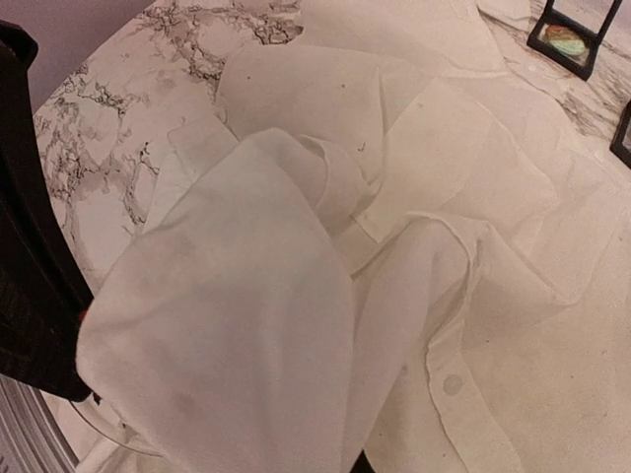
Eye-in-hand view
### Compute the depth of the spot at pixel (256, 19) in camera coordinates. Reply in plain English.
Somewhere near 30.7 cm.

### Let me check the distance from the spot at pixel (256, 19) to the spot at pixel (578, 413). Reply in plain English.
43.4 cm or so.

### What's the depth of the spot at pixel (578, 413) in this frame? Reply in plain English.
Maybe 14.2 cm.

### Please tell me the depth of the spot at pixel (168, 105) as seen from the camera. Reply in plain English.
Roughly 28.1 cm from the viewpoint.

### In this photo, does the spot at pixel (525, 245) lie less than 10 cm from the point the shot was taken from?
No

